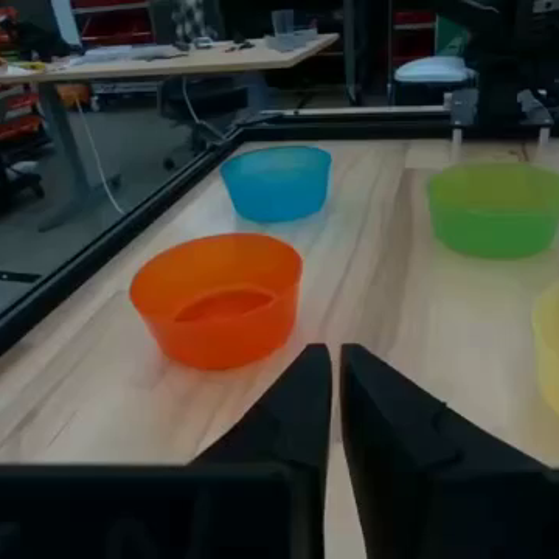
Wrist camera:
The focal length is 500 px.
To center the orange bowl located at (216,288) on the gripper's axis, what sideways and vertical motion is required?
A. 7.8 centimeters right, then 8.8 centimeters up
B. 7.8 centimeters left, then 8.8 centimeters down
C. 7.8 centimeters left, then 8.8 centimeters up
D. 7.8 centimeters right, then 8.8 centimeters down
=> B. 7.8 centimeters left, then 8.8 centimeters down
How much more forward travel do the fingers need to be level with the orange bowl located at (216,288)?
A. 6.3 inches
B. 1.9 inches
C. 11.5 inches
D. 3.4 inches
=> C. 11.5 inches
